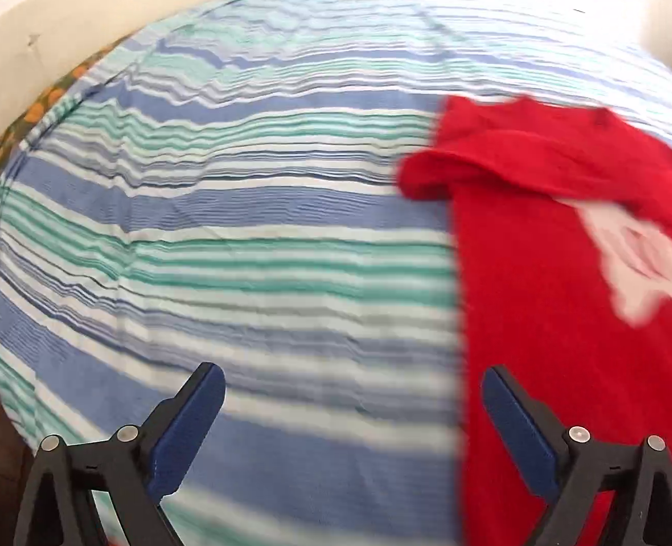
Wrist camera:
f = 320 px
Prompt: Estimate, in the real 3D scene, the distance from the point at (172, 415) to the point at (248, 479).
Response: Approx. 9.7 centimeters

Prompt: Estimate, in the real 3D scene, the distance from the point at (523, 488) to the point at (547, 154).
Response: Approx. 28.2 centimeters

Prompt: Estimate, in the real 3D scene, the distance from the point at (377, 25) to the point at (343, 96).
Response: Approx. 50.5 centimeters

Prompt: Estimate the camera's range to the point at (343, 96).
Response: Approx. 37.9 centimeters

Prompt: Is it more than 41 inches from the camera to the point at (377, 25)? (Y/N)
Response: N

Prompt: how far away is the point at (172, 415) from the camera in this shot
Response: Approx. 7.4 centimeters

